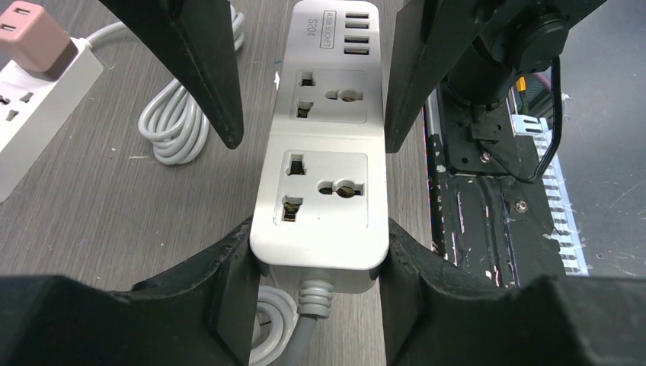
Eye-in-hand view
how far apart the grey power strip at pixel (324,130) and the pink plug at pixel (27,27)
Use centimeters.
26.7
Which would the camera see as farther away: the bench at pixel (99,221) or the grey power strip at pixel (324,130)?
bench
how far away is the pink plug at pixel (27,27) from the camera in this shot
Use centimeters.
24.6
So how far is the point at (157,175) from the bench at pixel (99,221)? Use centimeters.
5.8
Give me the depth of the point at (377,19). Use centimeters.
17.7
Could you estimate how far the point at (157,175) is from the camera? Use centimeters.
28.8
